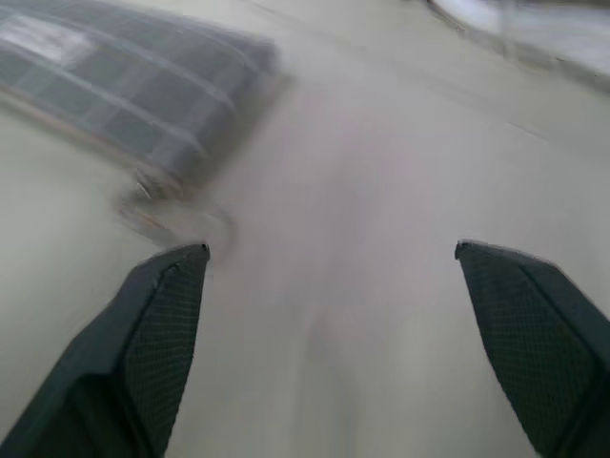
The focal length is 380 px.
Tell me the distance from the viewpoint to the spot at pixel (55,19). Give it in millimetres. Maybe 256 mm.
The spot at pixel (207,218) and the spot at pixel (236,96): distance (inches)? 3.8 in or so.
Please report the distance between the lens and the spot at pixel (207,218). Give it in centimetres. Estimated at 17.7 cm.
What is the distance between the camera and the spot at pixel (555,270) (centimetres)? 7.4 cm from the camera.
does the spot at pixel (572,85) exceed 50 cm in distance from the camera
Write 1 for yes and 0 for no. 0
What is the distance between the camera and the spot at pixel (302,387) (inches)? Roughly 5.2 in.
